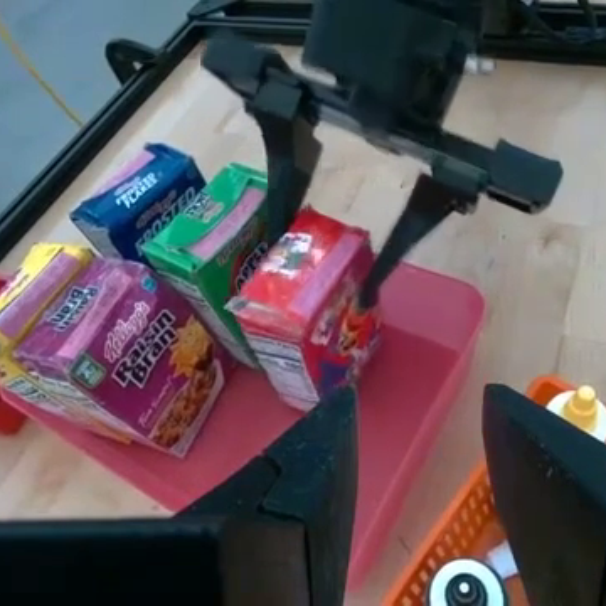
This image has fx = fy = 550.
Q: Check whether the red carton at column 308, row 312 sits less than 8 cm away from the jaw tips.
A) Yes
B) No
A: B
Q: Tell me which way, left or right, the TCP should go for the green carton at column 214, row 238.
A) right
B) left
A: B
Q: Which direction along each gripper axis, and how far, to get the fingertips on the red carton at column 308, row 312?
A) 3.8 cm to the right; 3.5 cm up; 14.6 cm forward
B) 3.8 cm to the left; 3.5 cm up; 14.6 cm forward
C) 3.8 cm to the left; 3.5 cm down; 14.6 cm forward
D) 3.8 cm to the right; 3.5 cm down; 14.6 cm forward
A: C
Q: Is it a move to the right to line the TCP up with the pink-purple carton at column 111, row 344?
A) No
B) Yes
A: A
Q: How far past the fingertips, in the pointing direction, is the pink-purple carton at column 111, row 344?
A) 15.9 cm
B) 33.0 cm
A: A
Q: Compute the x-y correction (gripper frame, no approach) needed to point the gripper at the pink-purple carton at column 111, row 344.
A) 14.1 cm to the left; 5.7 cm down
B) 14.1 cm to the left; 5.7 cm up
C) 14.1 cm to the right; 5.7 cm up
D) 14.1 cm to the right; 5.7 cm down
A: A
